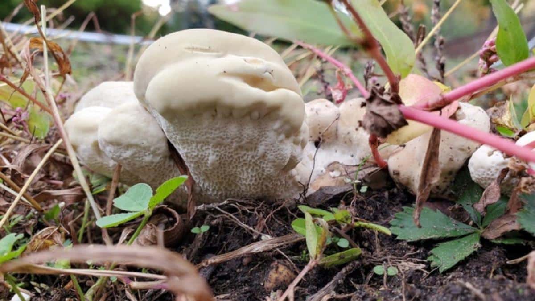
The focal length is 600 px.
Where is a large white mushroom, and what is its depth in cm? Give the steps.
Position in the image: (227, 111)
Edge pixels: (164, 37), (296, 192)
Apparent size = √((296 − 164)² + (192 − 37)²) = 204 px
Physical size ≈ 8.5 cm
Depth = focal length × physical size / apparent size = 600 × 8.5 / 204 = 25.0 cm
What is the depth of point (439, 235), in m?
0.254
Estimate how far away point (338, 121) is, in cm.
33.4
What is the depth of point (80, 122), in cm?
30.2
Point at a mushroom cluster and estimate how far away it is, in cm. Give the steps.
Position in the image: (238, 122)
Edge pixels: (75, 112), (486, 128)
Apparent size = √((486 − 75)² + (128 − 112)²) = 411 px
Physical size ≈ 18.5 cm
Depth = focal length × physical size / apparent size = 600 × 18.5 / 411 = 27.0 cm
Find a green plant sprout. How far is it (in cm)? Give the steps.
Position in the image: (140, 204)
Edge pixels: (100, 227), (186, 175)
Apparent size = √((186 − 100)² + (227 − 175)²) = 100 px
Physical size ≈ 4.1 cm
Depth = focal length × physical size / apparent size = 600 × 4.1 / 100 = 24.6 cm
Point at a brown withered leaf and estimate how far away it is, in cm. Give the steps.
Position in the image: (427, 173)
Edge pixels: (417, 225), (438, 129)
Apparent size = √((438 − 417)² + (225 − 129)²) = 98 px
Physical size ≈ 3.7 cm
Depth = focal length × physical size / apparent size = 600 × 3.7 / 98 = 22.7 cm
